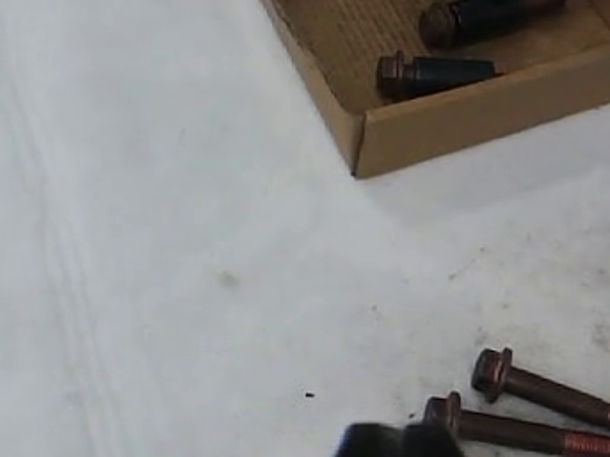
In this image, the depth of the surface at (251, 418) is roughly 29.8 cm.
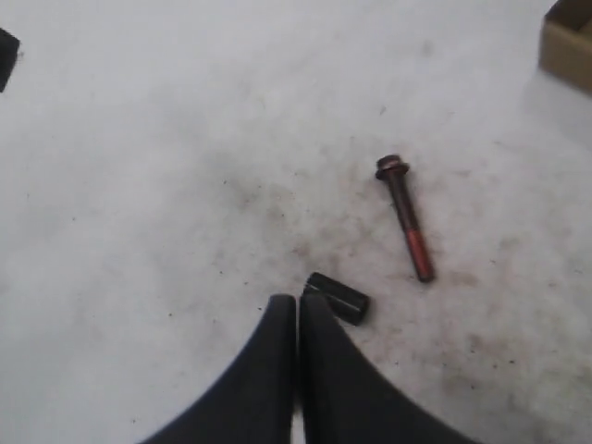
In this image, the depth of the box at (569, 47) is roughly 23.9 cm.
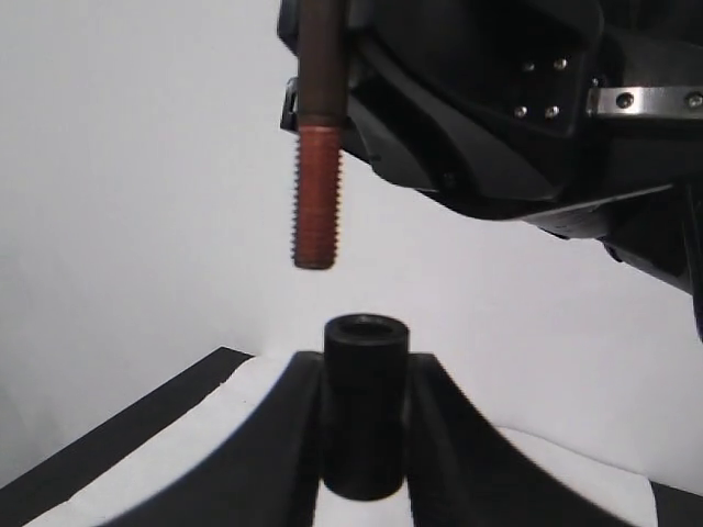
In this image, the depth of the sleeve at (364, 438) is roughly 10.1 cm.
